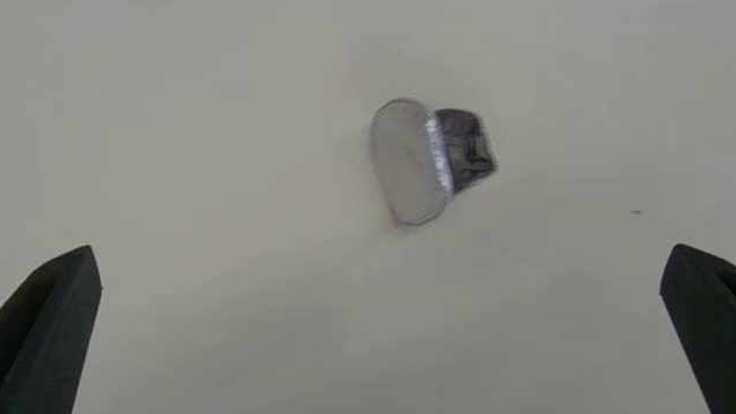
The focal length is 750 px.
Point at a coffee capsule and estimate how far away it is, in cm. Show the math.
Location: (433, 158)
Opposite edges: (376, 173), (485, 136)
Span in pixels = sqrt((485 - 376)**2 + (173 - 136)**2) = 115 px
Actual span ~ 3.4 cm
Distance = focal length * actual span / span in pixels = 750 * 3.4 / 115 = 22.2 cm
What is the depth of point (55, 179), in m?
0.23
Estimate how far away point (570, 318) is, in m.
0.23
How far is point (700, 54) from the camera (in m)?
0.23
